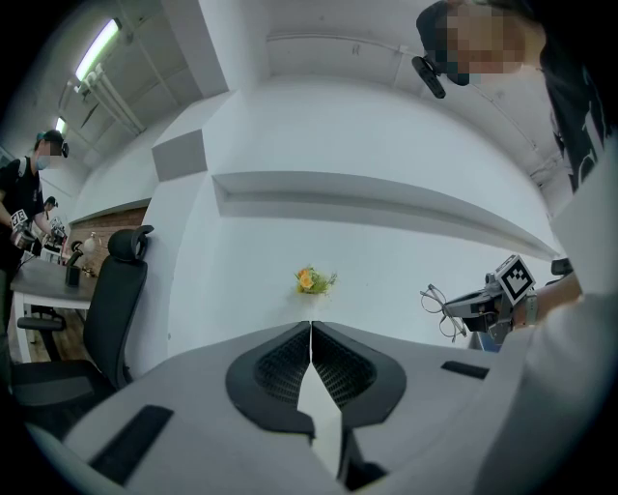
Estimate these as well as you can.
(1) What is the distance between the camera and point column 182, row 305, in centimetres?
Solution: Point column 182, row 305 sits about 46.2 cm away.
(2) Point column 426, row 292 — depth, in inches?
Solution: About 23.5 in.
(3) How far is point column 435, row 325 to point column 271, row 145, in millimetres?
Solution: About 1234 mm, straight-line.
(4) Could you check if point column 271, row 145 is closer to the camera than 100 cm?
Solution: yep
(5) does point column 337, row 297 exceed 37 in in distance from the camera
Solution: nope
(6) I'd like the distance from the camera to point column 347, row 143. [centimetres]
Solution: It's roughly 63.5 cm from the lens.
